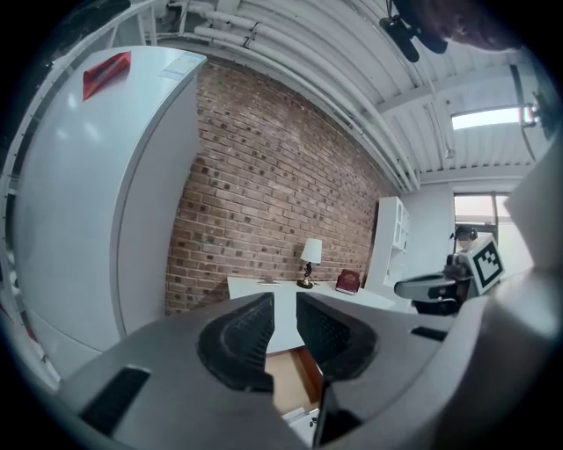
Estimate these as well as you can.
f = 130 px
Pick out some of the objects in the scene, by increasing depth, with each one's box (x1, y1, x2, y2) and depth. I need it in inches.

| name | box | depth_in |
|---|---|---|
| white table lamp | [297, 238, 322, 289] | 37.0 |
| red cloth | [336, 269, 361, 293] | 38.5 |
| white cabinet | [365, 197, 410, 299] | 54.5 |

